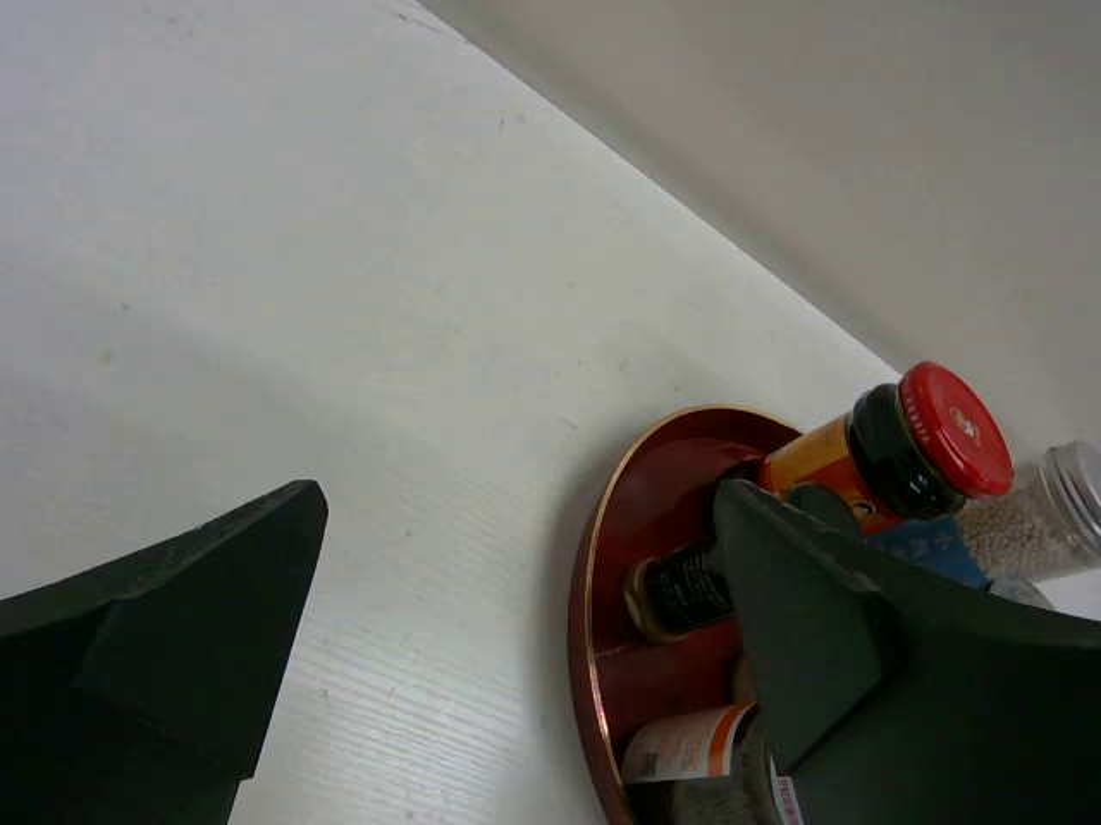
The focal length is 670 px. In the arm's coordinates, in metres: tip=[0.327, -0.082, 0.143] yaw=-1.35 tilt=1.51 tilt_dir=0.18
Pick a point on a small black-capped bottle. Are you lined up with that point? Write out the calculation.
Small black-capped bottle: pixel (688, 590)
Spot straight below the gripper: (321, 645)
Offset right in the picture ~ 0.138 m
Offset up in the picture ~ 0.034 m
Picture right, in the arm's axes = (cos(yaw), sin(yaw)) = (cos(-1.35), sin(-1.35)) = (0.219, -0.976)
Picture up, in the arm's axes = (-sin(yaw), cos(yaw)) = (0.976, 0.219)
Move = offset right * picture right + offset up * picture up = 0.138 * (0.219, -0.976) + 0.034 * (0.976, 0.219) = (0.063, -0.127) m
Goal = tip + move = (0.327, -0.082) + (0.063, -0.127) = (0.390, -0.209) m
Distance to move = sqrt(0.063**2 + (-0.127)**2) = 0.142 m
Lined up (within 0.02 m)? 0.142 >= 0.02, so no
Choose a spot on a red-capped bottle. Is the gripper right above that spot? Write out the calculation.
Red-capped bottle: pixel (938, 432)
Spot straight below the gripper: (321, 645)
Offset right in the picture ~ 0.195 m
Offset up in the picture ~ 0.082 m
Picture right, in the arm's axes = (cos(yaw), sin(yaw)) = (cos(-1.35), sin(-1.35)) = (0.219, -0.976)
Picture up, in the arm's axes = (-sin(yaw), cos(yaw)) = (0.976, 0.219)
Move = offset right * picture right + offset up * picture up = 0.195 * (0.219, -0.976) + 0.082 * (0.976, 0.219) = (0.123, -0.172) m
Goal = tip + move = (0.327, -0.082) + (0.123, -0.172) = (0.450, -0.254) m
Distance to move = sqrt(0.123**2 + (-0.172)**2) = 0.211 m
Lined up (within 0.02 m)? 0.211 >= 0.02, so no
